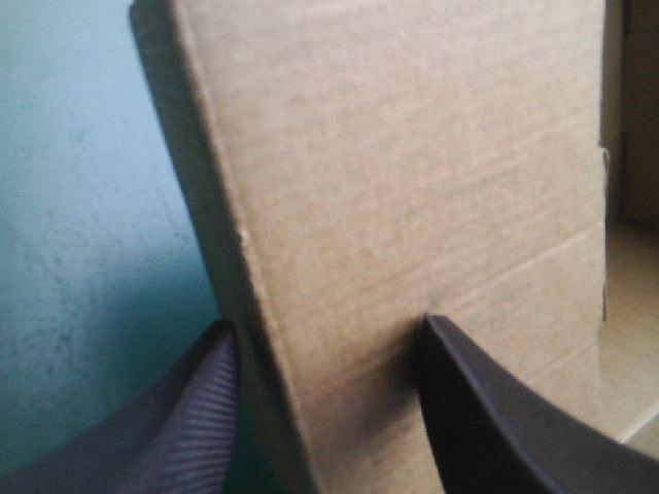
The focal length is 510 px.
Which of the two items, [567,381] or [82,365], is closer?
[567,381]

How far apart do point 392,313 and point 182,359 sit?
0.154ft

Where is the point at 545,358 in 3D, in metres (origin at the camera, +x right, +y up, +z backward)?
(0.062, -0.039, -0.146)

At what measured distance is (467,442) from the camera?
8.6 centimetres

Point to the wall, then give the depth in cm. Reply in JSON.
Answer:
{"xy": [412, 154], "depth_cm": 10.9}

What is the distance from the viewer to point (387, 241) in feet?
0.36

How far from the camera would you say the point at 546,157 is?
12.8cm

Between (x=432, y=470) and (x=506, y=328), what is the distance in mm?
41

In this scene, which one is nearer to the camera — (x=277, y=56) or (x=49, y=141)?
(x=277, y=56)

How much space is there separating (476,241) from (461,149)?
0.02 metres

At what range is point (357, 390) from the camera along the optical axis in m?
0.12

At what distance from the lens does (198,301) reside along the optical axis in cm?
37.7

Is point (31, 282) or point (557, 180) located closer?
point (557, 180)

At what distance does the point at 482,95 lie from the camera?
0.11 metres

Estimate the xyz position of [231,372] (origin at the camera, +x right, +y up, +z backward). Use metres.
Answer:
(-0.020, -0.032, -0.107)

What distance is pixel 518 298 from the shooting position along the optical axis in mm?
135

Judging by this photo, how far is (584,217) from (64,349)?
31.6cm

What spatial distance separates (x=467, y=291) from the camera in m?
0.12
